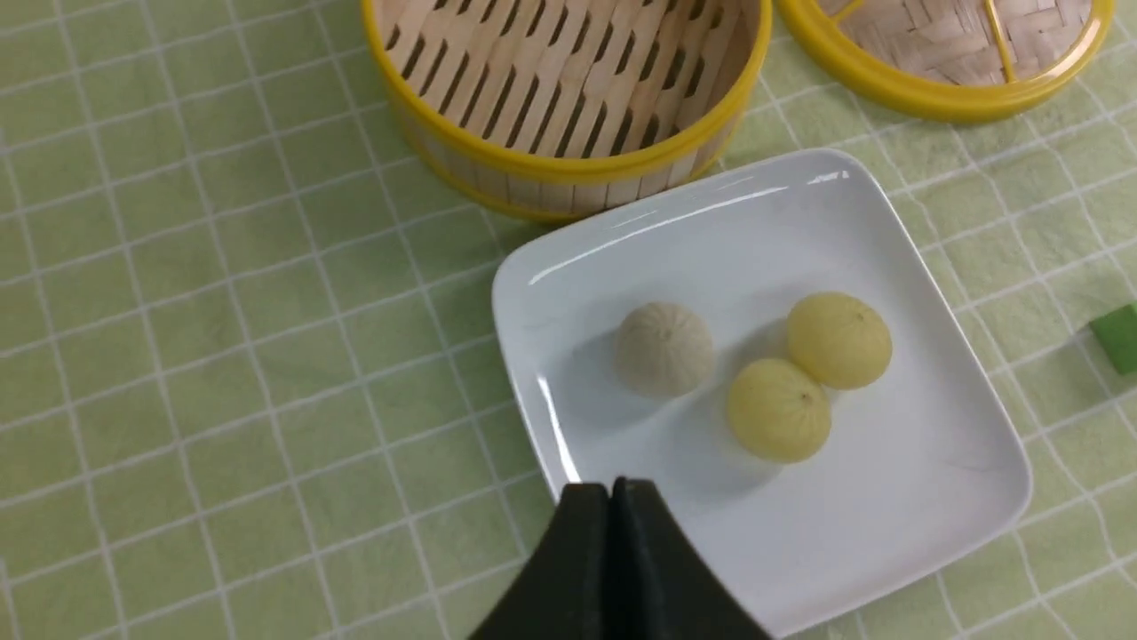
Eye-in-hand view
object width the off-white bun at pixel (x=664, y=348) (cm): 5.1
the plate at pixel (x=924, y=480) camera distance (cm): 44.1
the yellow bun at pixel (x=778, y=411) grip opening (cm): 5.5
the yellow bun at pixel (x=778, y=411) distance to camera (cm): 40.6
